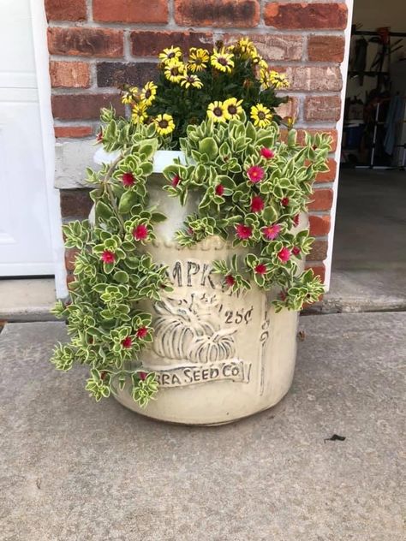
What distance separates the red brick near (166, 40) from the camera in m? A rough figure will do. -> I'd estimate 1.8 m.
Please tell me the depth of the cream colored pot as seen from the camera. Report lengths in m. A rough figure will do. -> That's 1.5 m.
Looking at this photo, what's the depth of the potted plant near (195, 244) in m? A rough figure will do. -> 1.5 m.
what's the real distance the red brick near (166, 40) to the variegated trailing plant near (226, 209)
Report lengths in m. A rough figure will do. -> Approximately 0.6 m.
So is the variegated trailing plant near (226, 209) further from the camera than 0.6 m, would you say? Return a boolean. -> true
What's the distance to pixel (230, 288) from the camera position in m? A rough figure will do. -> I'd estimate 1.5 m.
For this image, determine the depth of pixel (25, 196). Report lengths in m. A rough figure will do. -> The depth is 2.3 m.
